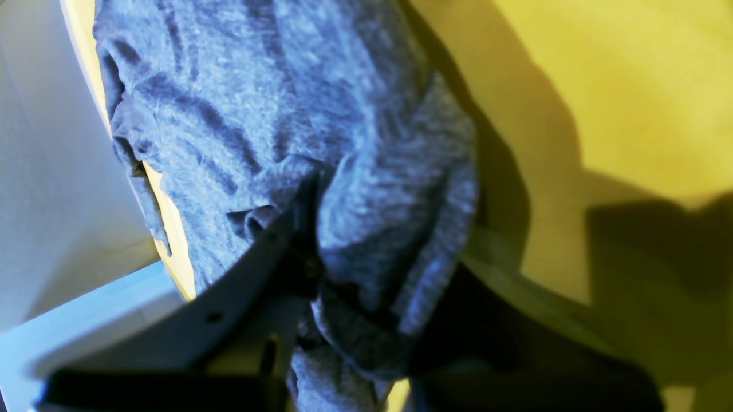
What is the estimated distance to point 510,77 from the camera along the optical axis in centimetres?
7.6

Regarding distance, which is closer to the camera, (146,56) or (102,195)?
(146,56)

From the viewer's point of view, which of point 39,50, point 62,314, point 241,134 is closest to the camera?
point 241,134

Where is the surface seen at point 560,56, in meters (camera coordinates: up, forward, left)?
(0.032, 0.067, -0.042)

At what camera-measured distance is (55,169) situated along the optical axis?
548 millimetres

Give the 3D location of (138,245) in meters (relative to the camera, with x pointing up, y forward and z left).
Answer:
(-0.091, 0.735, 0.538)

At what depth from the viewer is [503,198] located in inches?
3.47

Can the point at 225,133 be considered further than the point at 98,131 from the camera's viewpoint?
No

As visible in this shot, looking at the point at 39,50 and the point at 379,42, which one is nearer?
the point at 379,42

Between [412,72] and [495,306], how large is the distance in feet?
0.184

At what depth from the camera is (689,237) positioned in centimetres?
6.3

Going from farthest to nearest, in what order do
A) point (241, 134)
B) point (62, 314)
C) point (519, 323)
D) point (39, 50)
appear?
point (62, 314) → point (39, 50) → point (241, 134) → point (519, 323)

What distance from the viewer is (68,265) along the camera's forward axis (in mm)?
645

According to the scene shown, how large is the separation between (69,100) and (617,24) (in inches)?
28.38

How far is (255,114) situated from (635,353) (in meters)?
0.149

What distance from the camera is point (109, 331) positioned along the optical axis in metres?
0.725

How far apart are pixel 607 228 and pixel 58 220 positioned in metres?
0.826

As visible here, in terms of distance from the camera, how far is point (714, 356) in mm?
67

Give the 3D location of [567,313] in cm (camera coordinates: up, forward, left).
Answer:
(-3.0, 8.7, -5.6)

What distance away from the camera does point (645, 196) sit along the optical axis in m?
0.065

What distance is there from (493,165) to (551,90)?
2.2cm

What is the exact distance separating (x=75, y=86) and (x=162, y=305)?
543mm

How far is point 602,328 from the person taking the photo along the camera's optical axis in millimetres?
82
